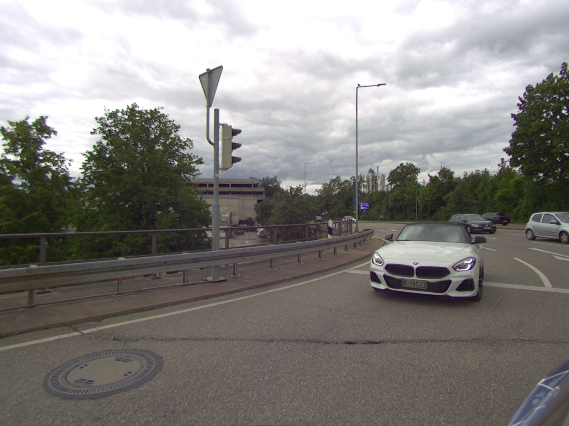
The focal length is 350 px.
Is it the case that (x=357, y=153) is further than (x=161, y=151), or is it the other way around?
(x=357, y=153)

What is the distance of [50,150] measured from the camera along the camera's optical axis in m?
22.7

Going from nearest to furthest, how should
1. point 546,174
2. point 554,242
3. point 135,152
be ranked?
point 554,242
point 135,152
point 546,174

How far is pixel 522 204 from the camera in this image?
46.3m

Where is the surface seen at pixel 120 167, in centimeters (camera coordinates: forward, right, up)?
(2186, -1041, 279)

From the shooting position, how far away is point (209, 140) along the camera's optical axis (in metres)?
7.19

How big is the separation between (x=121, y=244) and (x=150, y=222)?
13.7ft

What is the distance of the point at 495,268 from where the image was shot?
9.47 metres

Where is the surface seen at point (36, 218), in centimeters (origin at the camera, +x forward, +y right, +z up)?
(2015, -1468, -30)

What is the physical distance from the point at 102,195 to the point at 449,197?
58.5m

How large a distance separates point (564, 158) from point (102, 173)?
4089cm

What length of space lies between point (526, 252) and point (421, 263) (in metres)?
9.55

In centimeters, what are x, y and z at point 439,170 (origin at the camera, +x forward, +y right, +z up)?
(6758, 2880, 772)

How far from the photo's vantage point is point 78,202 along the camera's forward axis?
2087 centimetres

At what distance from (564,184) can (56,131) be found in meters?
47.4

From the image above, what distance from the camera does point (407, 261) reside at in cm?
620

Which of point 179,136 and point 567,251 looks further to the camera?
point 179,136

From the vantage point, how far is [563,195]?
4075 cm

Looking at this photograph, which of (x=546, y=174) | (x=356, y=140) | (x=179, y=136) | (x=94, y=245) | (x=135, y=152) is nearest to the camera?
(x=94, y=245)

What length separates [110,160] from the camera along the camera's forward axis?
2212 cm

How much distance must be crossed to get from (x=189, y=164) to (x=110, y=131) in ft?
17.4

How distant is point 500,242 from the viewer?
16740mm

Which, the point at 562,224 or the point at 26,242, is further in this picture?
the point at 26,242
